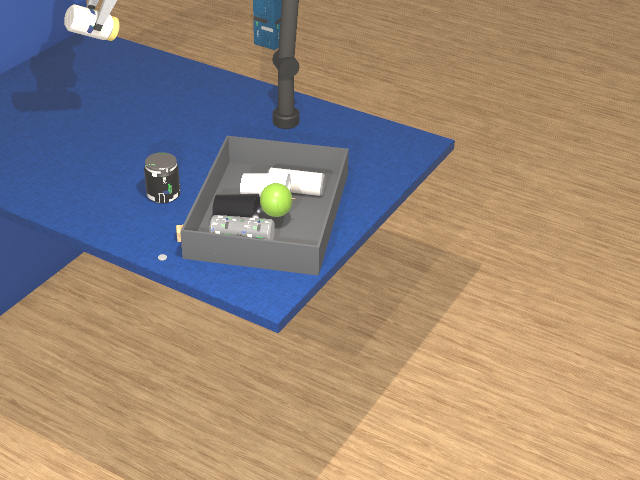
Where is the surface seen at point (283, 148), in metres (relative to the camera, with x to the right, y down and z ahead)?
(-0.088, -0.221, 2.508)

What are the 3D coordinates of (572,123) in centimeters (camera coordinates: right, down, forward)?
(103.9, -48.0, 426.8)

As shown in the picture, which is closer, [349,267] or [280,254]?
[280,254]

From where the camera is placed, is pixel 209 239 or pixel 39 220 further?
pixel 39 220

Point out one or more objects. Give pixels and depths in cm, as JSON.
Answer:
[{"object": "jar", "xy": [87, 22], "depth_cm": 233.7}, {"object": "can", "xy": [243, 226], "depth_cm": 222.1}]

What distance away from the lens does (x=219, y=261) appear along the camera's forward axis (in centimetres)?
223.6

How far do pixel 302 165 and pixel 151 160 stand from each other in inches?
14.68

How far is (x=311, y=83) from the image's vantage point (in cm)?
450.8

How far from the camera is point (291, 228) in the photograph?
234.0 centimetres

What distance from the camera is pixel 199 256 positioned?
2.237 m

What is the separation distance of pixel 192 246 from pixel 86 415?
3.028 feet

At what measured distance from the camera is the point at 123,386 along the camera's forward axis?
300.8cm

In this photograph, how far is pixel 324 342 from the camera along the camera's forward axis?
10.412 ft

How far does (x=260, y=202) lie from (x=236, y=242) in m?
0.149

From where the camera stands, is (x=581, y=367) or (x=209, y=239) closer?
(x=209, y=239)

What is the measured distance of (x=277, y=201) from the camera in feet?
7.479

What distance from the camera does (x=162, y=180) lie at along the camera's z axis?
237.3 centimetres

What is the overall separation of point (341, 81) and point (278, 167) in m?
2.059
